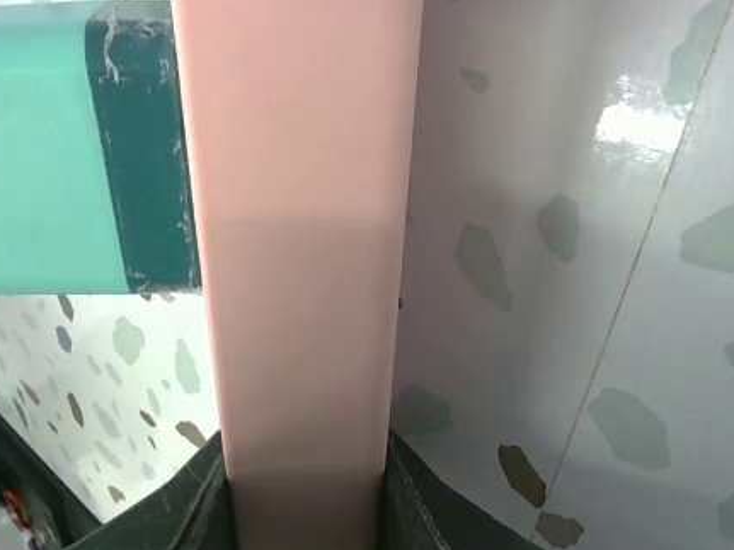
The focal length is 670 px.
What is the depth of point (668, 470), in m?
0.107
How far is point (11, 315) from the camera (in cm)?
32.5
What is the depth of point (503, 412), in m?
0.126
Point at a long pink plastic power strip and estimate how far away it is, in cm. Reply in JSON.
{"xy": [295, 251], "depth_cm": 8.9}
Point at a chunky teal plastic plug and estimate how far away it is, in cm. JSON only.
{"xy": [14, 148], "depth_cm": 9.5}
